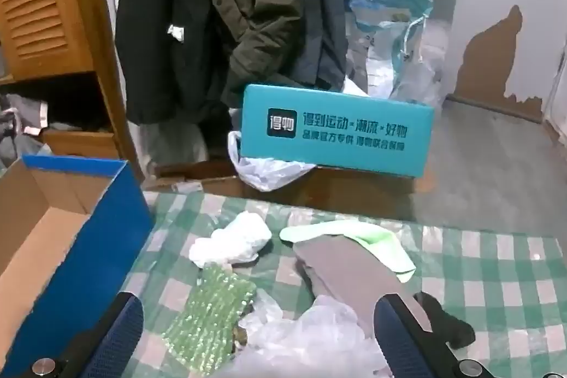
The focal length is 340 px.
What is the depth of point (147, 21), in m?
0.568
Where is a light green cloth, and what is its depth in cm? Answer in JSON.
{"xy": [378, 239], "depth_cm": 38.2}
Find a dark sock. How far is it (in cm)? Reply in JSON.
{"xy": [451, 328], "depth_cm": 30.1}
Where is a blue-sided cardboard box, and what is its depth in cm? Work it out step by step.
Location: (326, 128)
Edge pixels: (331, 166), (340, 92)
Span in pixels = √((340 − 331)² + (166 − 92)²) = 75 px
Actual span ≈ 13.3 cm
Distance from the camera = focal length × actual span ÷ span in pixels = 340 × 13.3 ÷ 75 = 60.3 cm
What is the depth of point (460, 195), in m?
0.985
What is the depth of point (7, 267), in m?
0.407
